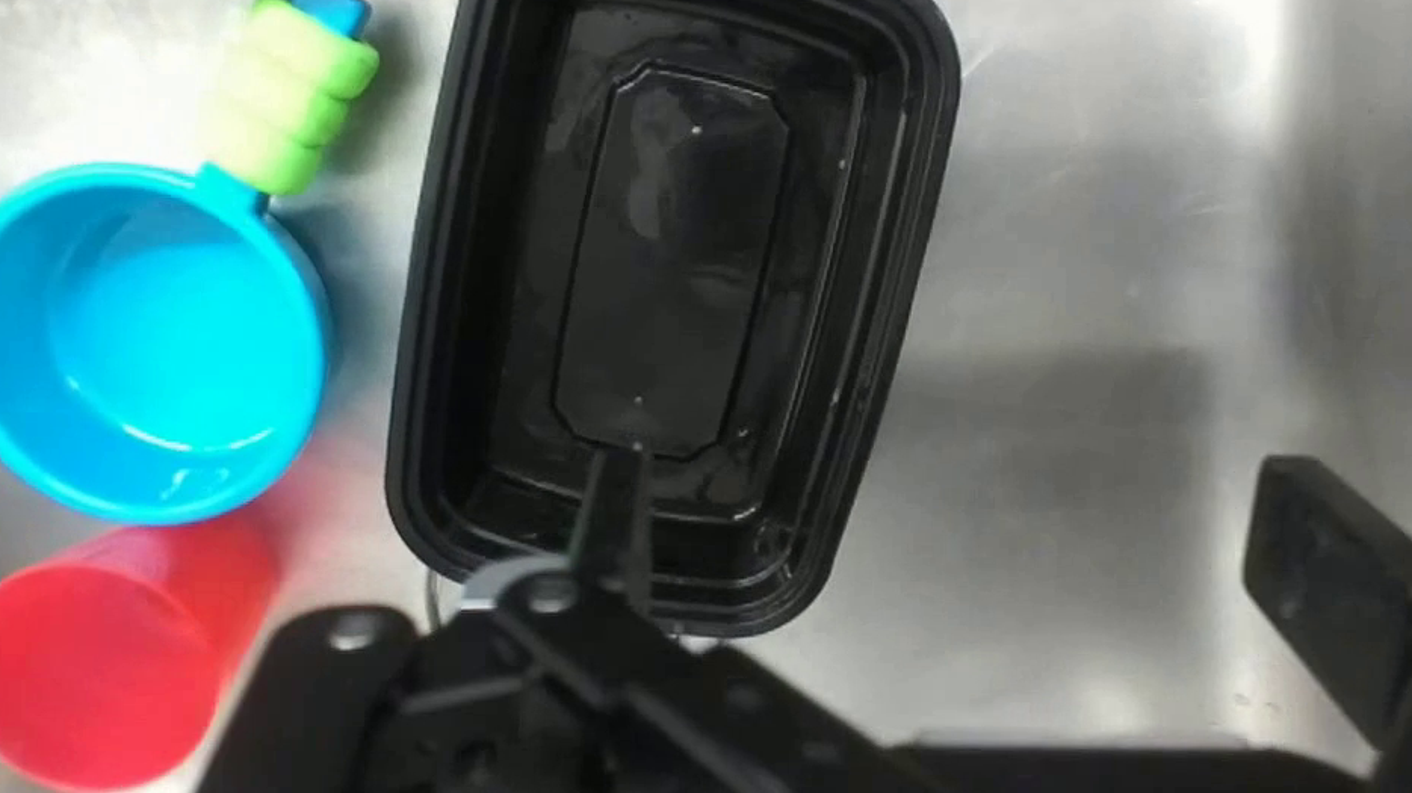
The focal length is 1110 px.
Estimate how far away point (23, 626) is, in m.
0.341
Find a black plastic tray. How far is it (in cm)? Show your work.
Position in the image: (694, 120)
Endpoints: (420, 209), (905, 320)
Size in the image = √((905 − 420)² + (320 − 209)²) = 498 px
Actual size ≈ 15.7 cm
Depth = focal length × actual size / size in the image = 1110 × 15.7 / 498 = 35.0 cm
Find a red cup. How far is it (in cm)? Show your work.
Position in the image: (103, 641)
Endpoints: (82, 544), (178, 764)
Size in the image = √((178 − 82)² + (764 − 544)²) = 240 px
Actual size ≈ 7.6 cm
Depth = focal length × actual size / size in the image = 1110 × 7.6 / 240 = 35.1 cm
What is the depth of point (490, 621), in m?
0.113
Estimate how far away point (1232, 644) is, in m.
0.426
